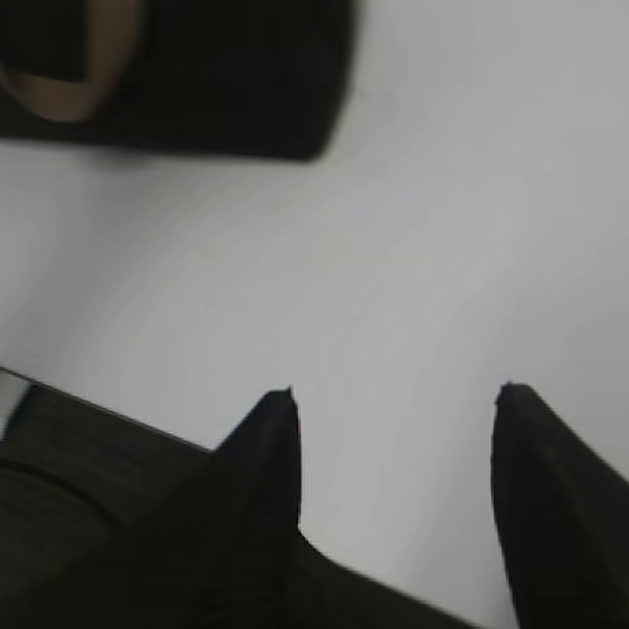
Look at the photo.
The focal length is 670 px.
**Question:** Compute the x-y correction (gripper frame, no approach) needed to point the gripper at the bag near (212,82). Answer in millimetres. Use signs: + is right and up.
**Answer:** -91, 33

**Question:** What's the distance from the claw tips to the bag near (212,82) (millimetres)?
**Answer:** 284

